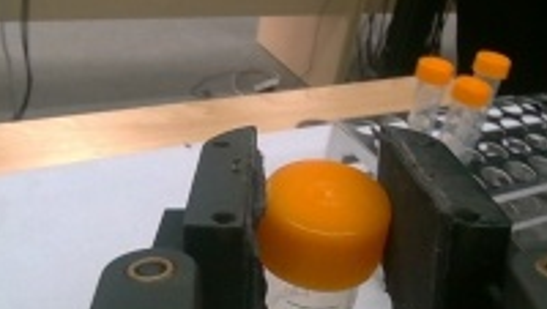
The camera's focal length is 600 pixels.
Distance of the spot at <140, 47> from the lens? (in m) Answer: Somewhere near 2.329 meters.
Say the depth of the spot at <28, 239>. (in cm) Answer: The spot at <28, 239> sits about 35.8 centimeters away.
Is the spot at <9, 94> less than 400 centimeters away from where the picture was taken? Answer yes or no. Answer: yes
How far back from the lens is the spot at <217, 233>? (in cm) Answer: Maybe 7.4 centimeters.
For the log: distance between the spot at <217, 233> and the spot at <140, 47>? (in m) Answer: Around 2.352 meters.
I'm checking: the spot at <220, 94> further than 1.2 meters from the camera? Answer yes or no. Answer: yes
